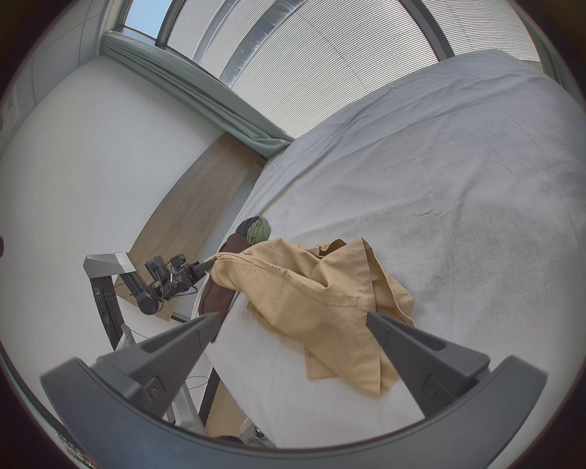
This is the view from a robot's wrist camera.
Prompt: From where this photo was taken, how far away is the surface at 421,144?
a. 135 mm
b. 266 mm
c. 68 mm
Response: b.

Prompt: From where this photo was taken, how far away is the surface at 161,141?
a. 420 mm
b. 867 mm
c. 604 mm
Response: b.

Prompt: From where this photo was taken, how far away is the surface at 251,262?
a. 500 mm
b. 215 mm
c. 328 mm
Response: c.

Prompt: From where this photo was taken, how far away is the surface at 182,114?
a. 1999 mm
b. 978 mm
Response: b.

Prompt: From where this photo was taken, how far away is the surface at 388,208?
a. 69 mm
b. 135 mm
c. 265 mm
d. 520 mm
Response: c.

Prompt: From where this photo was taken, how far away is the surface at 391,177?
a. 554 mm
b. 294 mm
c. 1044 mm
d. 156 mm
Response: b.

